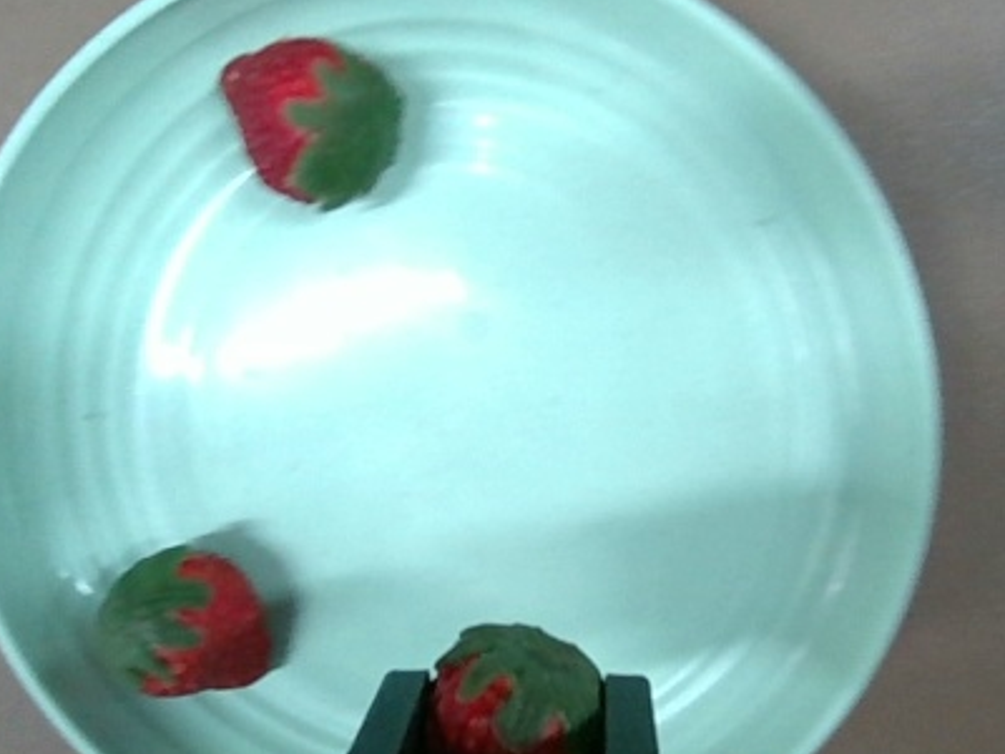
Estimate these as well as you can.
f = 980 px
Am I right that the strawberry @ (312, 109) is wider than 7 cm?
(A) No (B) Yes
A
How far away from the viewer does the strawberry @ (312, 109) sit?
(A) 18 cm (B) 4 cm (C) 9 cm (D) 2 cm
A
Camera distance of the plate?
(A) 9 cm (B) 21 cm (C) 14 cm
B
Roughly how far is the strawberry @ (312, 109) from the plate @ (594, 385) in the actual scene?
(A) 5 cm (B) 8 cm
B
